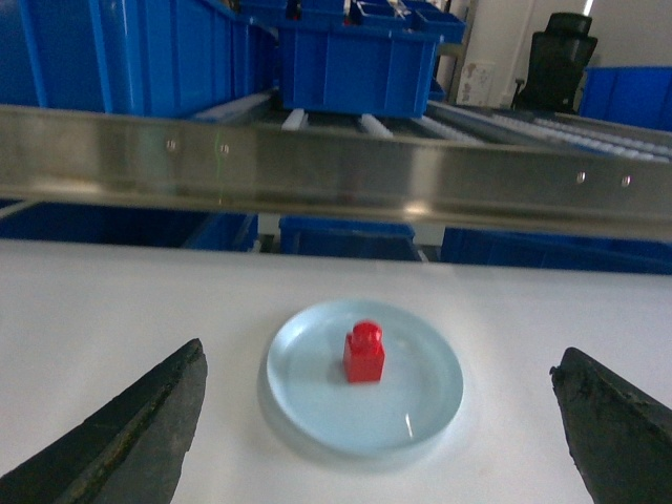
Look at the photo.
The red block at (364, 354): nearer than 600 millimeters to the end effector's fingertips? Yes.
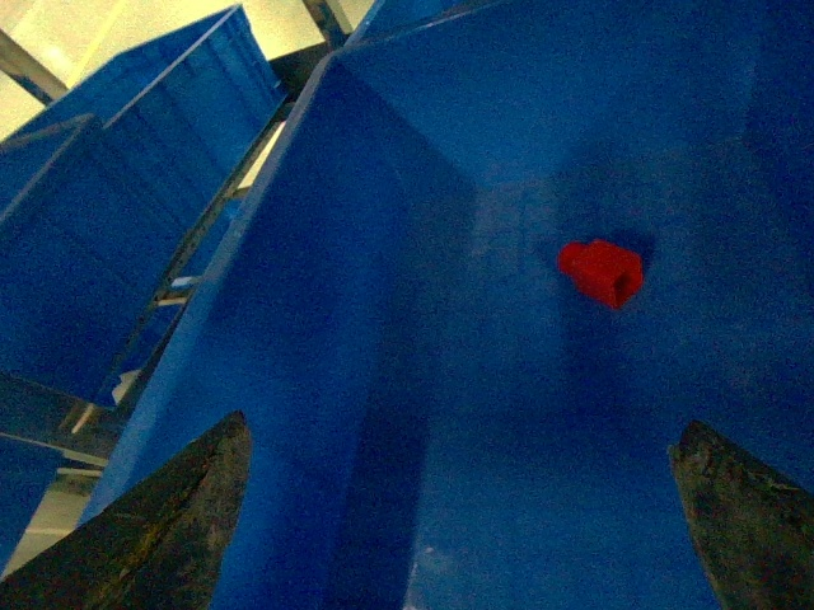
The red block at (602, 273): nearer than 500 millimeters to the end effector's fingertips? Yes.
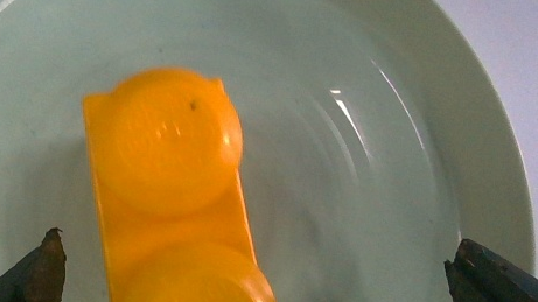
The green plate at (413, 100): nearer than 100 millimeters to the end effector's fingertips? Yes.
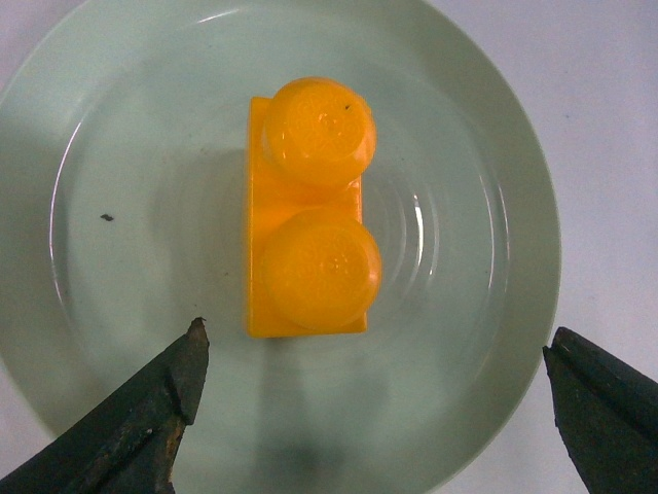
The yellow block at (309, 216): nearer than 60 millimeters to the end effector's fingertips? Yes.
